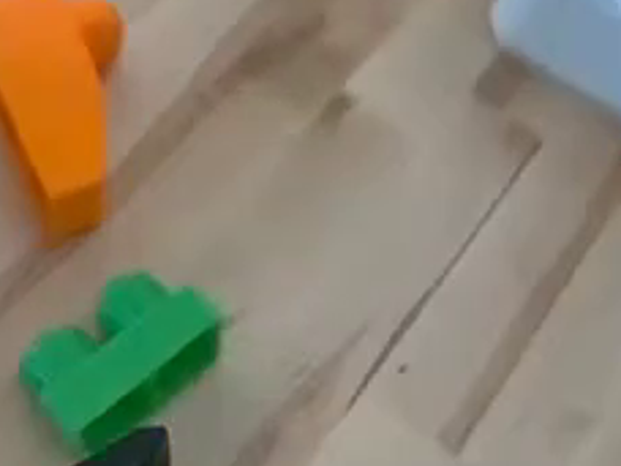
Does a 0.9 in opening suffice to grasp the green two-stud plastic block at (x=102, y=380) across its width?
no
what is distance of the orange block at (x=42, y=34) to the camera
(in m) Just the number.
0.334
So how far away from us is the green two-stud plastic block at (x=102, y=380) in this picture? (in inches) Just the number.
11.2
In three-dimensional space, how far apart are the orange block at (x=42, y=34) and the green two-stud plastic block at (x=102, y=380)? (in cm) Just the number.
14.1
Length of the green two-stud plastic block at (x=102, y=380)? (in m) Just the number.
0.064
